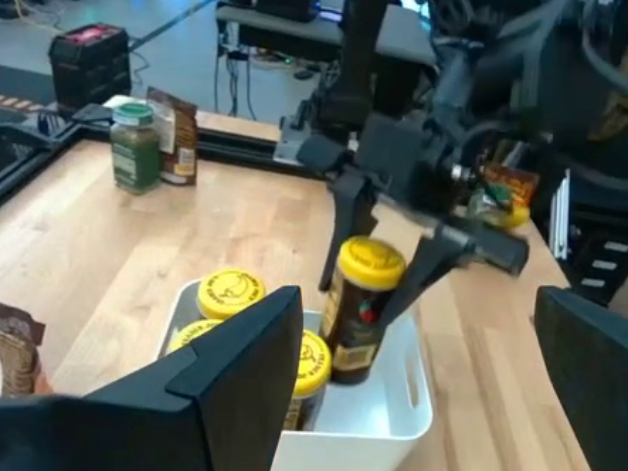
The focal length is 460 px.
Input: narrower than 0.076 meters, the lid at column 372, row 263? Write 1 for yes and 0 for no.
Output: 1
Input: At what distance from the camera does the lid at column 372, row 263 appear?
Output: 308 millimeters, roughly.
